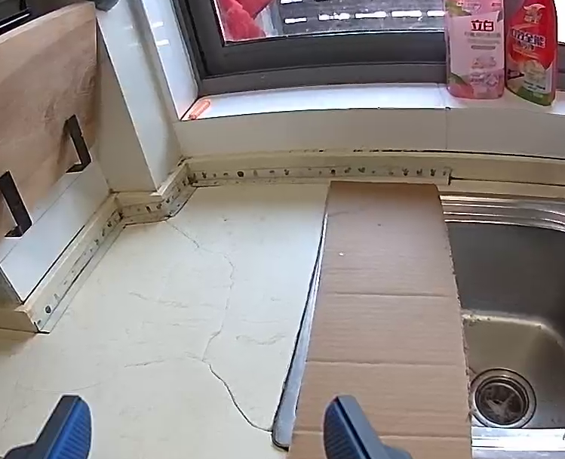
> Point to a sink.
553,322
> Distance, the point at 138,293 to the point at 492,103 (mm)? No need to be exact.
The direct distance between the point at 138,293 and the point at 492,103 works out to 594 millimetres.
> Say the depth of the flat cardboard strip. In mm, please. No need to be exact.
In this image, the depth of the flat cardboard strip is roughly 476 millimetres.
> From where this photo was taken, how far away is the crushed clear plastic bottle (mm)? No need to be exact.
I can't answer that: there isn't a crushed clear plastic bottle in the photo.
